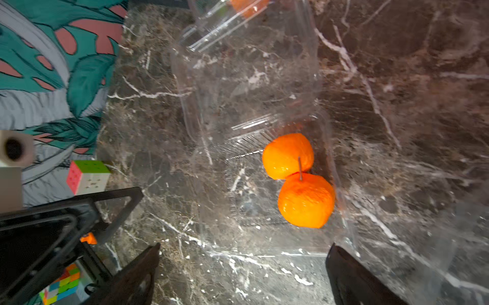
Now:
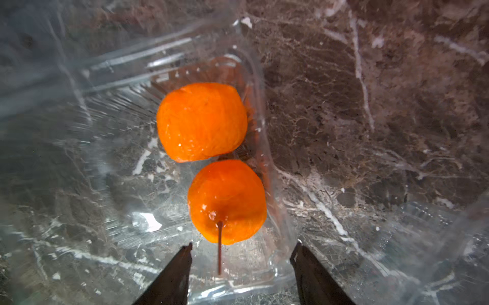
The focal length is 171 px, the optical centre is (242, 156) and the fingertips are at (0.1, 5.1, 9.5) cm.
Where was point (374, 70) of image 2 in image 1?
[390, 106]
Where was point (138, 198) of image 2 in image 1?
[233, 206]
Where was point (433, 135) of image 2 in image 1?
[468, 146]
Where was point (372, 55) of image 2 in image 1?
[385, 97]
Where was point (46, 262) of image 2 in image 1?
[183, 246]
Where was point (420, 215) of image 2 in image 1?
[479, 221]
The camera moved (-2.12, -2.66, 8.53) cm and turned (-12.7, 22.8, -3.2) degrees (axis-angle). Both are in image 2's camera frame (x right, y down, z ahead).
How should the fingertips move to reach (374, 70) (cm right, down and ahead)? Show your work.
In image 1: (390, 106)
Lens distortion: small
Corrected for the turn = (390, 106) rotated by (12.7, -22.8, 3.2) degrees = (307, 83)
Disparity in x = 307 − 374 = -67 px
Pixels from centre = 307 − 242 = 65 px
Depth = (focal length × move right − pixels from centre × move ahead) ÷ disparity = (171 × (-2.12) − 65 × 8.53) ÷ (-67) = (-362.52 − 554.45) ÷ (-67) = -916.97 ÷ (-67) = 13.7 cm
Right of the camera ≈ 10.6 cm
Down from the camera ≈ -6.4 cm
From the fingertips = (right, down, depth) − fingertips = (10.6, -6.4, 13.7) − (0.1, 5.1, 9.5) = (10.5, -11.5, 4.2) cm
If I closed now, would that point be between the fingertips? no
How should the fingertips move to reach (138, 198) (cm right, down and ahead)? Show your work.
In image 1: (233, 206)
Lens distortion: small, but non-square pixels can throw off triangulation
Depth ≈ 16.1 cm
Right of the camera ≈ -9.7 cm
Down from the camera ≈ 3.7 cm
From the fingertips = (right, down, depth) − fingertips = (-9.7, 3.7, 16.1) − (0.1, 5.1, 9.5) = (-9.8, -1.4, 6.6) cm
If I closed now, would that point be between the fingertips? no
